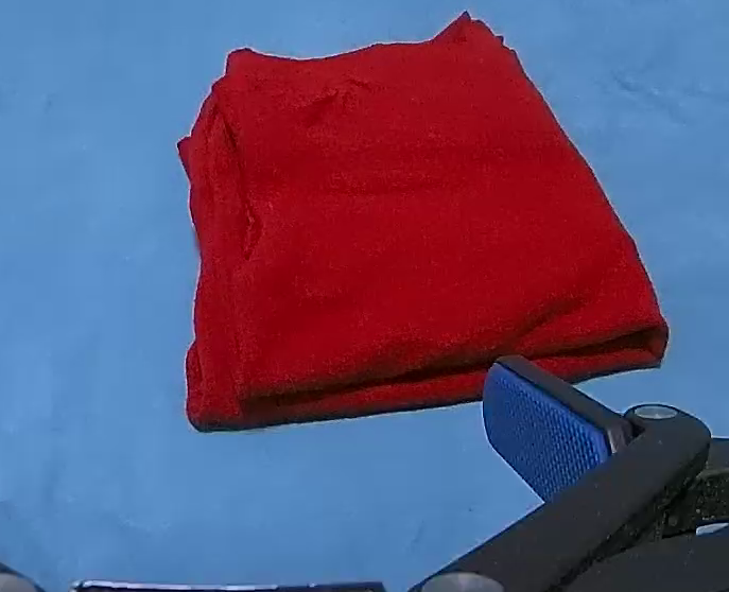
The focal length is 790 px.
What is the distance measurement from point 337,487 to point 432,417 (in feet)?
0.177

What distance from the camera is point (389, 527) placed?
0.313 m

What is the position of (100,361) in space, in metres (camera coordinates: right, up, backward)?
(-0.123, -0.033, -0.357)

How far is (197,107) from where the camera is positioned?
19.53 inches

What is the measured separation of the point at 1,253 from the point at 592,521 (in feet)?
1.288

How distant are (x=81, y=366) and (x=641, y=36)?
487mm

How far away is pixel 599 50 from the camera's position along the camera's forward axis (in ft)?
1.860

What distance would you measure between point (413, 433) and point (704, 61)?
1.329ft

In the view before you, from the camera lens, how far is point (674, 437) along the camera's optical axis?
0.317 feet

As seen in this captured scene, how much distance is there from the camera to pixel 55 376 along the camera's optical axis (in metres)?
0.349

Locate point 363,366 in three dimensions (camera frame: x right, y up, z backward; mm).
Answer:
(0, -30, -342)

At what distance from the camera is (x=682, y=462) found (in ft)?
0.300

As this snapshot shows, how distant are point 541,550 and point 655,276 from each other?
0.367 metres

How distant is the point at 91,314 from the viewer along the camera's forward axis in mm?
375

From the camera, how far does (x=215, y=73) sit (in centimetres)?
52.4

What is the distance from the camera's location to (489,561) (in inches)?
2.85

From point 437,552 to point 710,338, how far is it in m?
0.183

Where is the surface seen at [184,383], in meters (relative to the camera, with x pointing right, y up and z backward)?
(-0.081, -0.041, -0.353)
